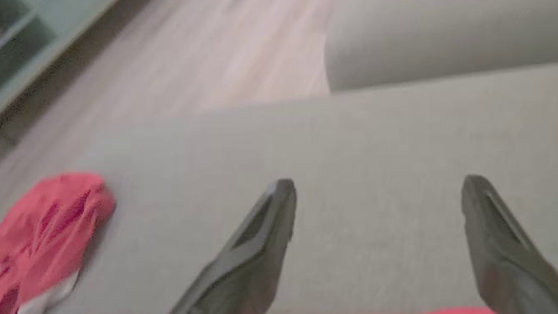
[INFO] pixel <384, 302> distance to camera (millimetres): 275
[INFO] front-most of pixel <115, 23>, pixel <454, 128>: pixel <454, 128>
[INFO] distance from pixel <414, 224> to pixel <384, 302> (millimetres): 63
